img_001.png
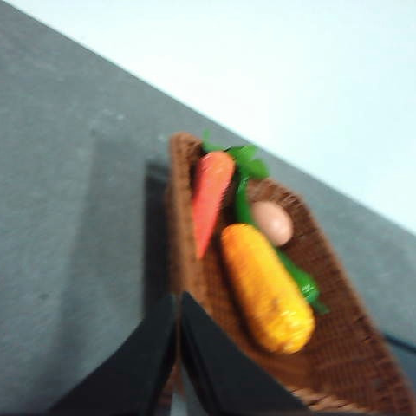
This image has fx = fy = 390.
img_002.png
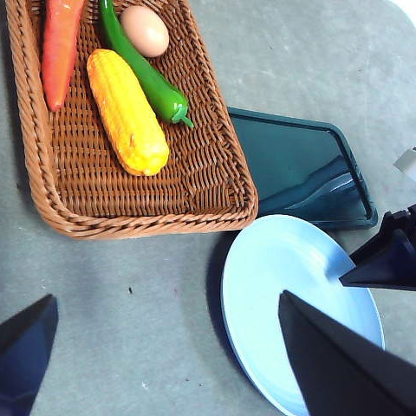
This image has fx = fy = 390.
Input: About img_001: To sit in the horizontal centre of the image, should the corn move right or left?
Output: left
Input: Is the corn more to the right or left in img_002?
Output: left
